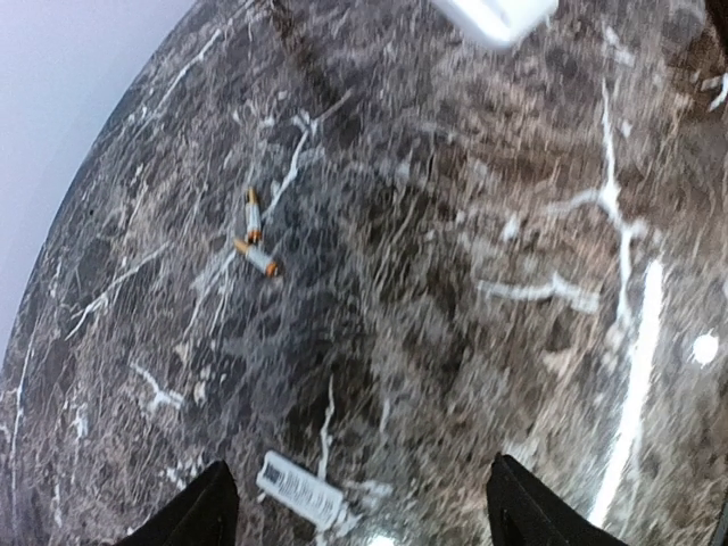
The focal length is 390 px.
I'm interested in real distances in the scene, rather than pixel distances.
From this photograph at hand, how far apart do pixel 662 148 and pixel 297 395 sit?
0.923 ft

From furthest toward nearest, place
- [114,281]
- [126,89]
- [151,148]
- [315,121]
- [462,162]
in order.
[126,89] > [151,148] > [114,281] > [315,121] > [462,162]

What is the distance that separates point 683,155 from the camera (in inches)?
7.19

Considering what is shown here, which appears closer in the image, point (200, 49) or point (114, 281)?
point (114, 281)

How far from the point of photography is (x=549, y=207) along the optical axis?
206 mm

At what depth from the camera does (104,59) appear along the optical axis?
439 mm

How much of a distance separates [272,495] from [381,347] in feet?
0.368

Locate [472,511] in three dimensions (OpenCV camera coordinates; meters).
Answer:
(0.060, 0.121, 0.167)

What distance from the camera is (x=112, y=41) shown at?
0.439m

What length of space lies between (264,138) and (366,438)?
24.2 cm

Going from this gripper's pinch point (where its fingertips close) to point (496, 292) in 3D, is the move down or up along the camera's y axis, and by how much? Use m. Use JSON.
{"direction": "up", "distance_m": 0.044}

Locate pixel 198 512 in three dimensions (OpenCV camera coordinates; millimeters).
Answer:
(-33, 50, 67)

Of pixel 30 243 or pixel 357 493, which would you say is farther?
pixel 30 243

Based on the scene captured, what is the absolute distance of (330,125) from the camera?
0.285m

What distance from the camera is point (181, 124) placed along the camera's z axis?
1.187 feet

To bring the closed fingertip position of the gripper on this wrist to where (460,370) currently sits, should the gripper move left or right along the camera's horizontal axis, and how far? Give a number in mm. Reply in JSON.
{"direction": "right", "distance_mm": 53}

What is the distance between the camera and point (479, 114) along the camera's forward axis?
243mm

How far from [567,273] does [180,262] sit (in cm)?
27.4

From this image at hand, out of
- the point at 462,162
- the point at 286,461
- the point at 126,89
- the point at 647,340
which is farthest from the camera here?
the point at 126,89

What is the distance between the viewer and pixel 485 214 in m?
0.219

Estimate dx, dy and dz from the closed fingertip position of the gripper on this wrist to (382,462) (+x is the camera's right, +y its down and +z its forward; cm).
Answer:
(1.3, 4.6, 10.0)

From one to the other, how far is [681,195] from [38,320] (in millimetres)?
614

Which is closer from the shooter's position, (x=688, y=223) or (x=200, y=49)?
(x=688, y=223)

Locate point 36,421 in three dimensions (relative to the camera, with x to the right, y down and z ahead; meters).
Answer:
(-0.346, 0.160, 0.305)

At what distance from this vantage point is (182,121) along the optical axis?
1.193ft

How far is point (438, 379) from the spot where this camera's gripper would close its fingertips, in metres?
0.114

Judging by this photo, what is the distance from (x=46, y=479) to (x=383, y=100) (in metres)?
0.486
